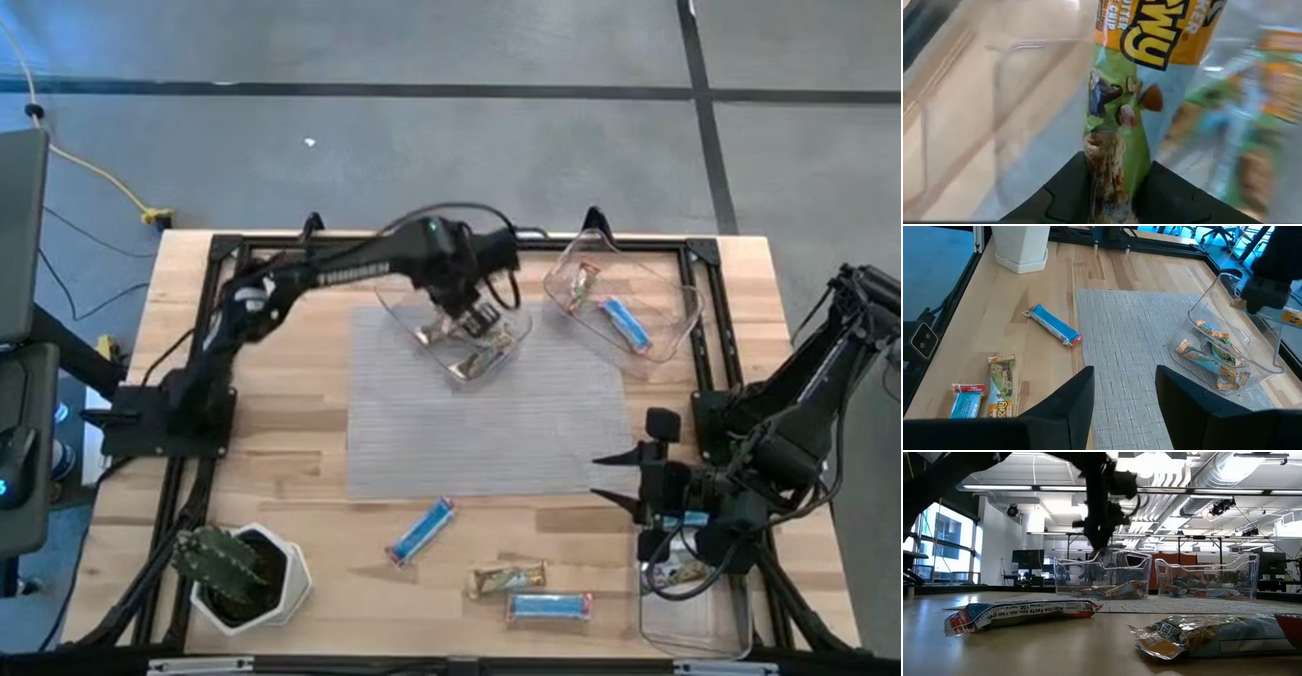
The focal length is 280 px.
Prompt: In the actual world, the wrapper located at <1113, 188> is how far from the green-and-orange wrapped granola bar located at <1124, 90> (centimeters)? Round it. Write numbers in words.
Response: three centimetres

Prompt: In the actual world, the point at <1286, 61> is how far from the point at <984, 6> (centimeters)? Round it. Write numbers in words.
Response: twenty-four centimetres

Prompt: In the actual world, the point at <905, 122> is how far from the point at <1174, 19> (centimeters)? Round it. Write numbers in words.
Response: twenty-eight centimetres

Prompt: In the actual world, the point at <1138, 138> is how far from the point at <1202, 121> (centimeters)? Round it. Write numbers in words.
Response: fifteen centimetres

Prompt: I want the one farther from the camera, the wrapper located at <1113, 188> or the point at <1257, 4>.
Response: the point at <1257, 4>

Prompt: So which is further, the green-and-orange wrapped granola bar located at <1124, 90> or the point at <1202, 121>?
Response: the point at <1202, 121>

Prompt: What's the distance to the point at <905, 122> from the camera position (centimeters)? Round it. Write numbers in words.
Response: twenty-six centimetres

